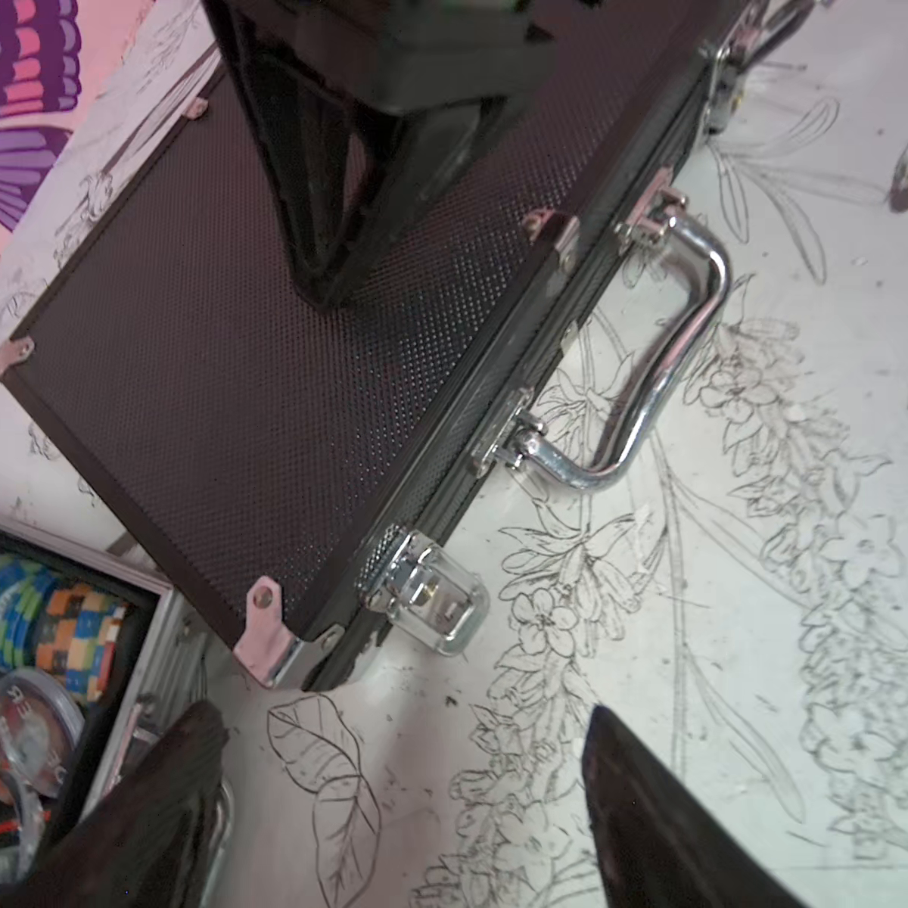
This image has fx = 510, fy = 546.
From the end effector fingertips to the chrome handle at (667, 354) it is 157 millimetres.
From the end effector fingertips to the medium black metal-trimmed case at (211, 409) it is 123 millimetres.
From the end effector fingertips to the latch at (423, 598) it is 66 millimetres.
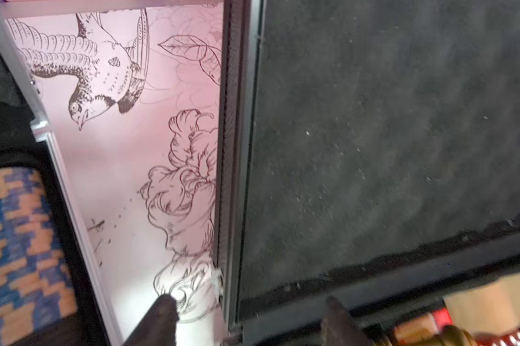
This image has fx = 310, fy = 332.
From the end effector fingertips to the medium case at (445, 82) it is 131 millimetres.
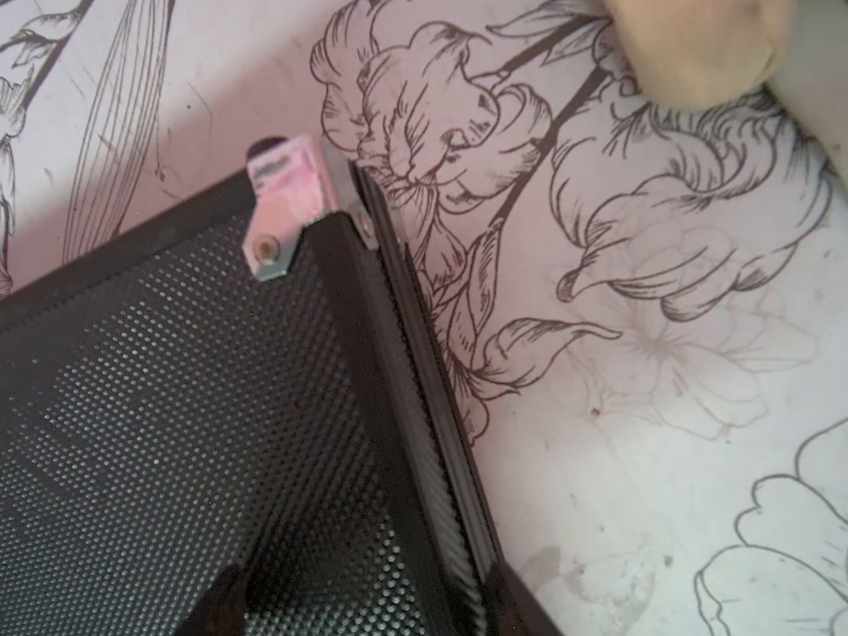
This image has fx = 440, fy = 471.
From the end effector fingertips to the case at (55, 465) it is 85 millimetres.
